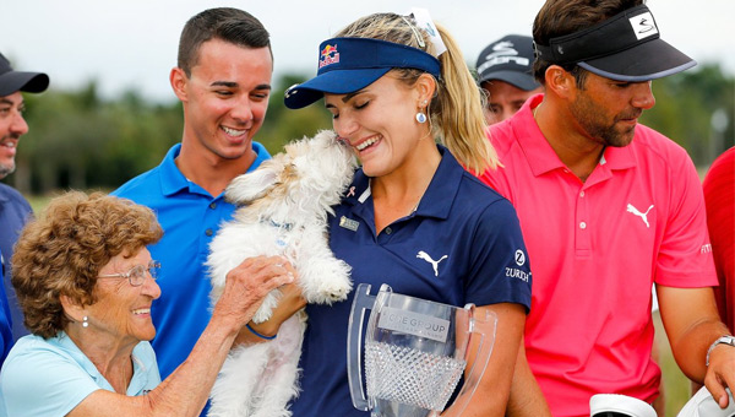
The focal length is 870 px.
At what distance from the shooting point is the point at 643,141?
362 cm

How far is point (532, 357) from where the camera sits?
3.43 meters

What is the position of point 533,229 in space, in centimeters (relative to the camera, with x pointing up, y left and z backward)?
(-8, -64, -339)

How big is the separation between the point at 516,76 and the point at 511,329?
2874 millimetres

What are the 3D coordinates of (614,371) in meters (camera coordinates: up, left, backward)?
(-0.63, -0.96, -3.39)

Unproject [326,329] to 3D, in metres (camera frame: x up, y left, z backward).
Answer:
(-0.44, 0.15, -3.18)

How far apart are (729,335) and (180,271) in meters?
2.28

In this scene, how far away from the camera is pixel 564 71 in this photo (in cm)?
355

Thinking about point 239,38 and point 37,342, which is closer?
point 37,342

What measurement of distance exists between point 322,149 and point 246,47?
1.05 metres

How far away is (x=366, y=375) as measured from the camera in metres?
2.82

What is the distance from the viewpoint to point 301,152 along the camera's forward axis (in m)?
3.50

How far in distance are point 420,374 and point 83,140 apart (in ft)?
231

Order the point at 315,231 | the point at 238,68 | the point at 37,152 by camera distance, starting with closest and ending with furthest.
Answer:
the point at 315,231, the point at 238,68, the point at 37,152

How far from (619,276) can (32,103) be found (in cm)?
5498

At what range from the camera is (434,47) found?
331cm

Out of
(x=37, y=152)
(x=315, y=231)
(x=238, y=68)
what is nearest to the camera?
(x=315, y=231)

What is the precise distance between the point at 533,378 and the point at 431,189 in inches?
31.5

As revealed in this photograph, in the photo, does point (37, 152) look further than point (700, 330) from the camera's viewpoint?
Yes

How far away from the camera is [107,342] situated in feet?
11.4

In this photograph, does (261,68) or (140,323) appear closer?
(140,323)

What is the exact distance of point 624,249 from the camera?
3.40 meters

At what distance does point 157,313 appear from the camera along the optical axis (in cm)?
388
